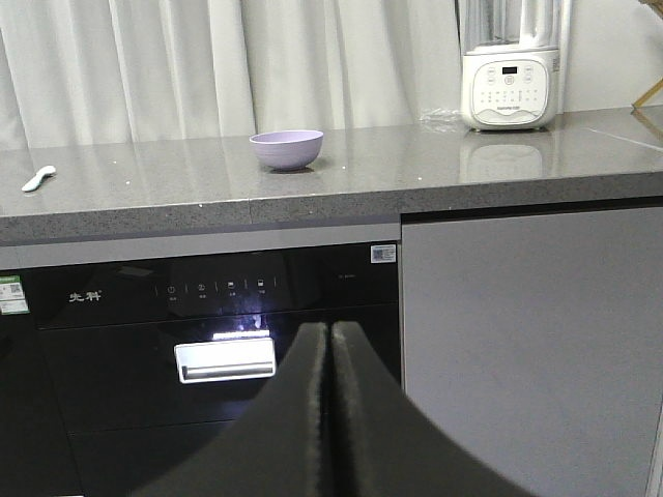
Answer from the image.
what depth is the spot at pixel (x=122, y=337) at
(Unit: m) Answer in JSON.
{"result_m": 0.849}

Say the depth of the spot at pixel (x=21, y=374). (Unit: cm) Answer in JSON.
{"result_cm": 86.4}

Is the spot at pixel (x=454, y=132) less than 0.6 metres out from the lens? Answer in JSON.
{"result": false}

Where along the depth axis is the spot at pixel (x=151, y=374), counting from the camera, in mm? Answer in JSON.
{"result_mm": 876}

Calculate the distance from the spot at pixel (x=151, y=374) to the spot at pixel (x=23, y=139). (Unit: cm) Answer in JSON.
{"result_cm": 84.8}

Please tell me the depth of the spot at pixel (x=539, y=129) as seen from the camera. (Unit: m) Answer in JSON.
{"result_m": 1.132}

